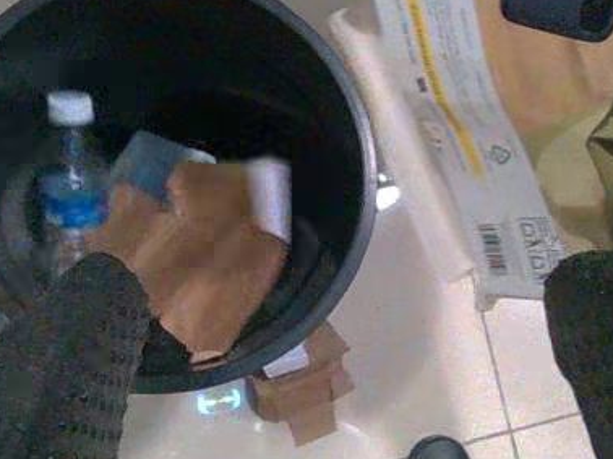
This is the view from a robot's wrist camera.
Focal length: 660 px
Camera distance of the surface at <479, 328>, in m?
0.666
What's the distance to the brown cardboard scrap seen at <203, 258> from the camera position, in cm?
51.2
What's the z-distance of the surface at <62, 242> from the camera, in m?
0.511
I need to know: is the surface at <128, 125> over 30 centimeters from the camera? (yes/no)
yes
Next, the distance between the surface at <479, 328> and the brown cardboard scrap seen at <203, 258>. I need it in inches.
12.1
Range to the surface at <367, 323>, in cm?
64.4
